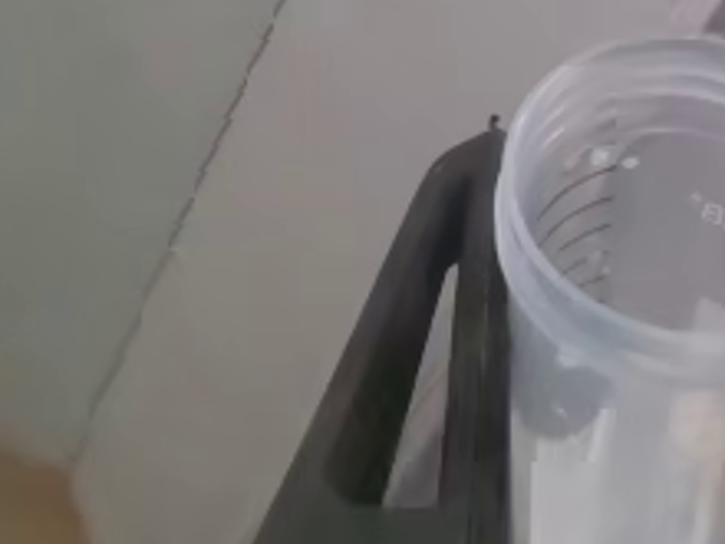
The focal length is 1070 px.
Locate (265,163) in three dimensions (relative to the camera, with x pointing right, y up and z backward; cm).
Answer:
(-9.3, 11.2, -112.2)

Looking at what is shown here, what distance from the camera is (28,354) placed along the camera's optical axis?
1376mm

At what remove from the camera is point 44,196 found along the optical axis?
1249 mm

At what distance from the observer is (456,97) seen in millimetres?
916

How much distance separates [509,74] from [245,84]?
0.356 meters

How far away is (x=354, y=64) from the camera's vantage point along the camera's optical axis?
39.85 inches

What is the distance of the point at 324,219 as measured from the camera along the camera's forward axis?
1.069 metres

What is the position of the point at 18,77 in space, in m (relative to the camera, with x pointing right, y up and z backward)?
(-0.347, 0.203, -1.175)

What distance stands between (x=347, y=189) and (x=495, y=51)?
0.754 feet

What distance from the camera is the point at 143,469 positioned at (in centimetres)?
132.5

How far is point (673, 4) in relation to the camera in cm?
72.5

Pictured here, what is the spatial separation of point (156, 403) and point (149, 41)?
424mm

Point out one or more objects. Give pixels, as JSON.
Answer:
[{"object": "clear tube", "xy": [670, 361]}]

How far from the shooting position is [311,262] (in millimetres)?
1084
